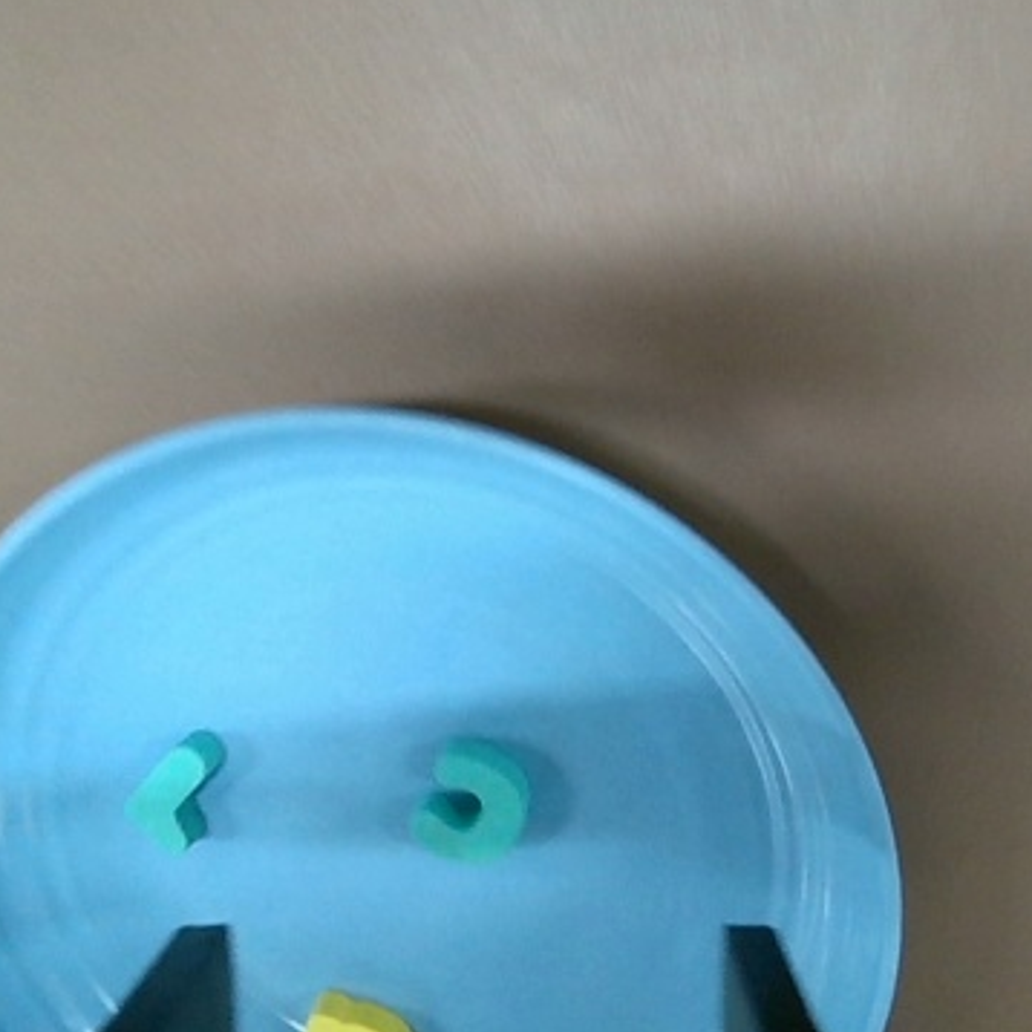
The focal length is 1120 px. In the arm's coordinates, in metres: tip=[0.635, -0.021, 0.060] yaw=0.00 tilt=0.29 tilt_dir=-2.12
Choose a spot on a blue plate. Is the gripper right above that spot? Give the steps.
Blue plate: pixel (338, 595)
Where the gripper would land: (540, 769)
Error right in the image ≈ -0.038 m
Error up in the image ≈ 0.035 m
Image right, in the arm's axes = (cos(yaw), sin(yaw)) = (cos(0.00), sin(0.00)) = (1.000, 0.000)
Image up, in the arm's axes = (-sin(yaw), cos(yaw)) = (0.000, 1.000)
Move = error right × image right + error up × image up = -0.038 × (1.000, 0.000) + 0.035 × (0.000, 1.000) = (-0.038, 0.035) m
New position = tip + move = (0.635, -0.021) + (-0.038, 0.035) = (0.597, 0.014) m
Length of the move = √((-0.038)² + 0.035²) = 0.052 m
Lined up (within 0.02 m)? 0.052 ≥ 0.02, so no
